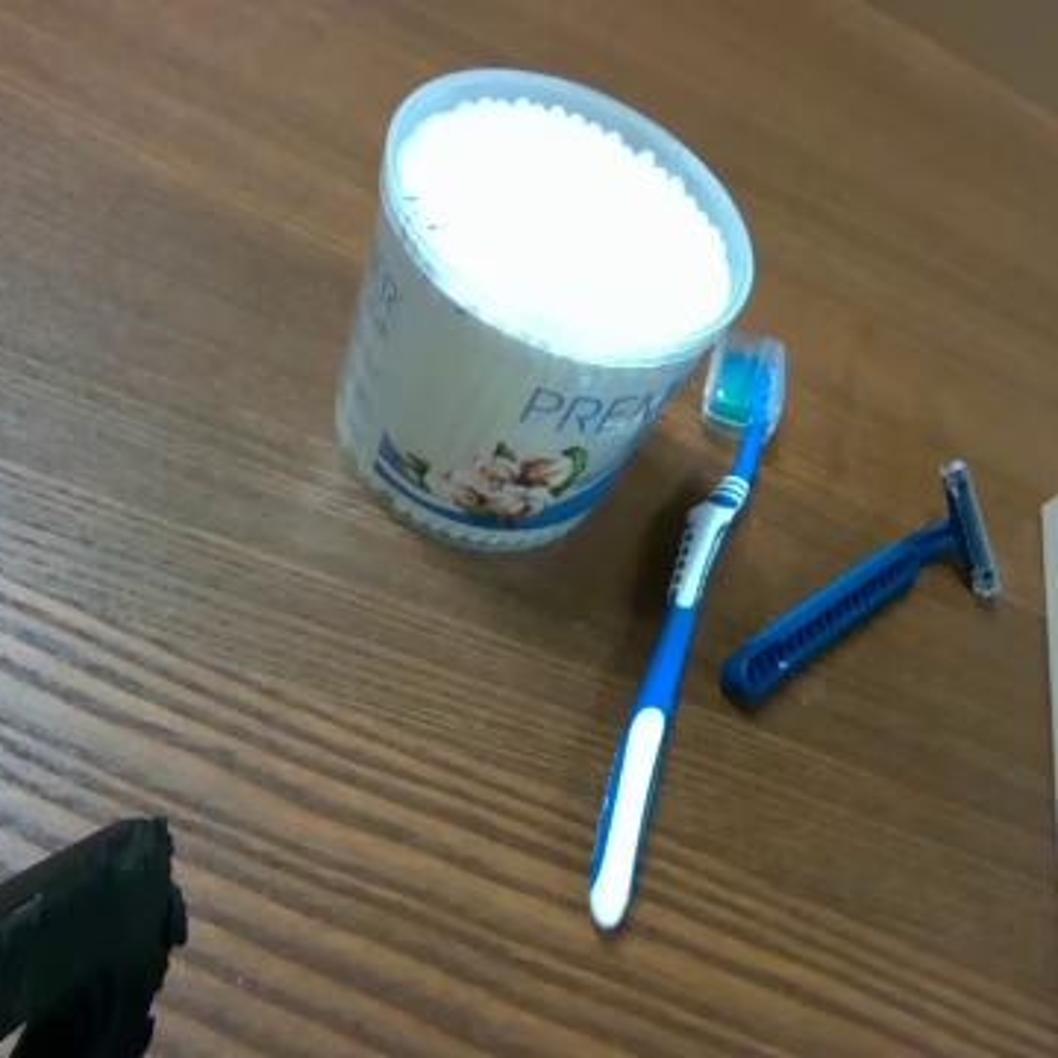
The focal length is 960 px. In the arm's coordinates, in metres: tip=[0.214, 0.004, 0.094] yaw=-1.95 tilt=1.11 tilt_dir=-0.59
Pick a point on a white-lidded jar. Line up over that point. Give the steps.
White-lidded jar: at (504, 398)
Spot straight below the gripper: (404, 1016)
Gap right in the picture ~ -0.008 m (measured parallel to the ground, though from here the point appears right of the landing spot)
Gap up in the picture ~ 0.104 m
Picture right, in the arm's axes = (cos(yaw), sin(yaw)) = (cos(-1.95), sin(-1.95)) = (-0.370, -0.929)
Picture up, in the arm's axes = (-sin(yaw), cos(yaw)) = (0.929, -0.370)
Move = gap right * picture right + gap up * picture up = -0.008 * (-0.370, -0.929) + 0.104 * (0.929, -0.370) = (0.100, -0.031) m
Goal = tip + move = (0.214, 0.004) + (0.100, -0.031) = (0.314, -0.027) m
Length of the move = sqrt(0.100**2 + (-0.031)**2) = 0.105 m
Lined up before moving (within 0.02 m)? 0.105 >= 0.02, so no
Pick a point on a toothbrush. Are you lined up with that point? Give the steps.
Toothbrush: at (745, 368)
Spot straight below the gripper: (404, 1016)
Gap right in the picture ~ 0.078 m
Gap up in the picture ~ 0.190 m
Picture right, in the arm's axes = (cos(yaw), sin(yaw)) = (cos(-1.95), sin(-1.95)) = (-0.370, -0.929)
Picture up, in the arm's axes = (-sin(yaw), cos(yaw)) = (0.929, -0.370)
Move = gap right * picture right + gap up * picture up = 0.078 * (-0.370, -0.929) + 0.190 * (0.929, -0.370) = (0.148, -0.143) m
Goal = tip + move = (0.214, 0.004) + (0.148, -0.143) = (0.362, -0.139) m
Length of the move = sqrt(0.148**2 + (-0.143)**2) = 0.206 m
Lined up (within 0.02 m)? 0.206 >= 0.02, so no
